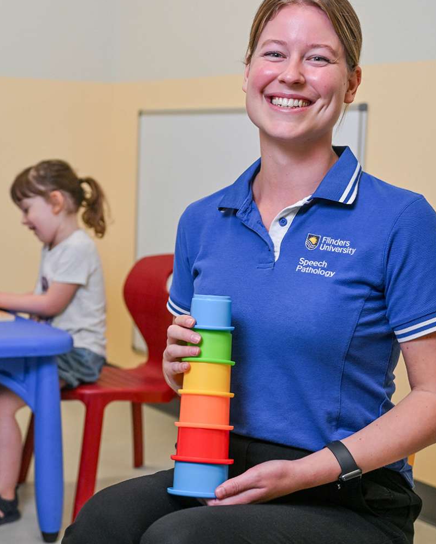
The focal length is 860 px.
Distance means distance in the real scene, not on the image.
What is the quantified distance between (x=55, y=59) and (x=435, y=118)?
1.99m

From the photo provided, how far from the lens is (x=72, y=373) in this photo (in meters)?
2.48

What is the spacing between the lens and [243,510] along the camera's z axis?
3.84 ft

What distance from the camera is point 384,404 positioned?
1.31 m

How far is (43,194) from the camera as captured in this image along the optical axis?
267cm

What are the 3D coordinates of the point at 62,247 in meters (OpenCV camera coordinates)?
(-0.48, -0.08, 2.63)

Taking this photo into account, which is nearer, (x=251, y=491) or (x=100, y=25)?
(x=251, y=491)

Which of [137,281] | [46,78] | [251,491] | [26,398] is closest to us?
[251,491]

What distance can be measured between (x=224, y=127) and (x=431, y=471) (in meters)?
1.45

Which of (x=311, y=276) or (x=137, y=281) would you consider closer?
(x=311, y=276)

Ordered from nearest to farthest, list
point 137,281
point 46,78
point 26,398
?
point 26,398 → point 137,281 → point 46,78

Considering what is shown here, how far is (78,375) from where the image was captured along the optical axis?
8.20 ft

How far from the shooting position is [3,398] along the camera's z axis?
2.44m

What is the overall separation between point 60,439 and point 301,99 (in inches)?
50.2

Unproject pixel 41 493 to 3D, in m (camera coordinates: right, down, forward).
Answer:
(-0.46, 0.58, 2.26)

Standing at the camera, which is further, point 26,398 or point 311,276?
point 26,398

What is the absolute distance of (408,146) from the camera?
2.54 metres

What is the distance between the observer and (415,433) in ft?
3.97

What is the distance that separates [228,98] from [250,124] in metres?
0.20

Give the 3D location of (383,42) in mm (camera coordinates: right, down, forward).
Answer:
(503, -698, 2604)

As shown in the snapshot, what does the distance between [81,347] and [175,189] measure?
1.09 metres

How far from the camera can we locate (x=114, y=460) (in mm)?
2970

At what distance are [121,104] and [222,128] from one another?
2.71ft
